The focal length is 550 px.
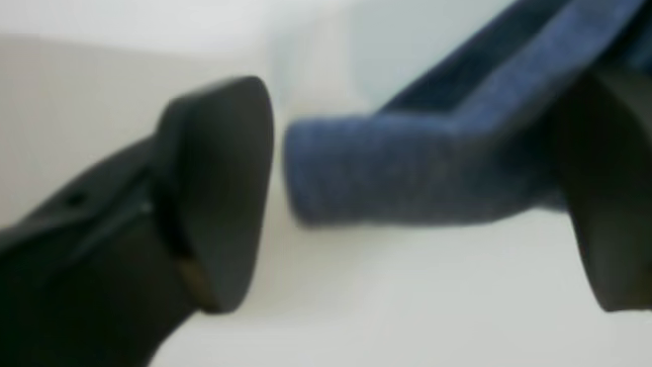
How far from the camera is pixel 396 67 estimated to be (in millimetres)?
127

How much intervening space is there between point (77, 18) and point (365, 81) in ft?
0.230

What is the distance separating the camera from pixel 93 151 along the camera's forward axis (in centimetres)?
15.6

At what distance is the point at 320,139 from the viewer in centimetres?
13.1

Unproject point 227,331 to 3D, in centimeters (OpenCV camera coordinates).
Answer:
(-2.6, 4.1, 16.6)

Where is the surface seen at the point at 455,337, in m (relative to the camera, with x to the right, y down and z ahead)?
(0.035, 0.042, 0.148)

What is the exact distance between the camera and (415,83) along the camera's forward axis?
0.410 ft

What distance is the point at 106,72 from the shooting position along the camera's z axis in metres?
0.146

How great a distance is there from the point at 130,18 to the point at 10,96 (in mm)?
40

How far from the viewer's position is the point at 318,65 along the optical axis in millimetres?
132

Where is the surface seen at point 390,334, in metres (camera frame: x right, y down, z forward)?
(0.018, 0.041, 0.153)

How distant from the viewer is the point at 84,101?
0.495 ft

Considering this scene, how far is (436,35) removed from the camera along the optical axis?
12.2cm

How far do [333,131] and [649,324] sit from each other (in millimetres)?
95

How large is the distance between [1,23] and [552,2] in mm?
131

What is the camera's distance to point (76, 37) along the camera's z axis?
0.144 meters

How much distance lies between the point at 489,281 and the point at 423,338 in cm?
2.5
